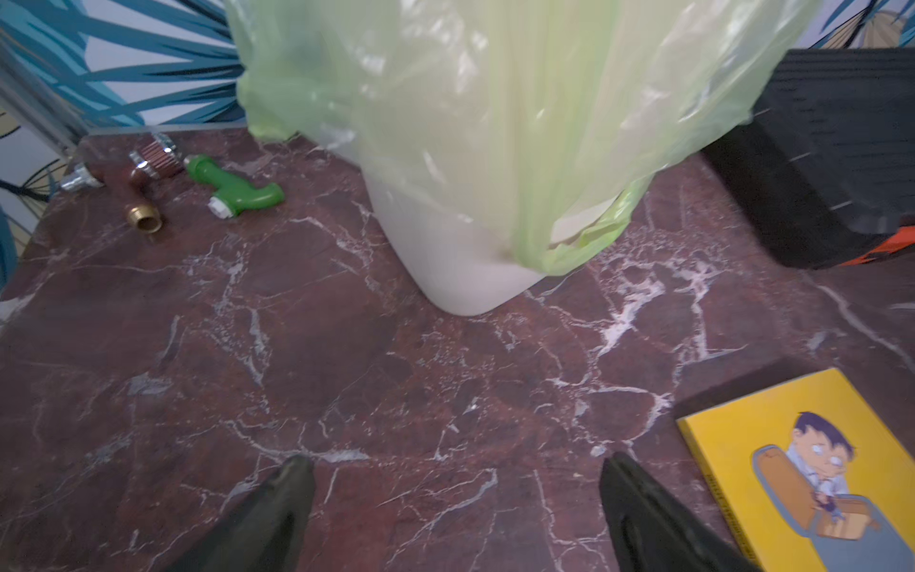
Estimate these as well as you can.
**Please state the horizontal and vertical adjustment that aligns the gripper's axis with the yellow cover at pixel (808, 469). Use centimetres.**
27.3 centimetres right, 14.4 centimetres down.

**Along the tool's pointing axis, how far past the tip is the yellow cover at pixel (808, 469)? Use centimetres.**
9.8 centimetres.

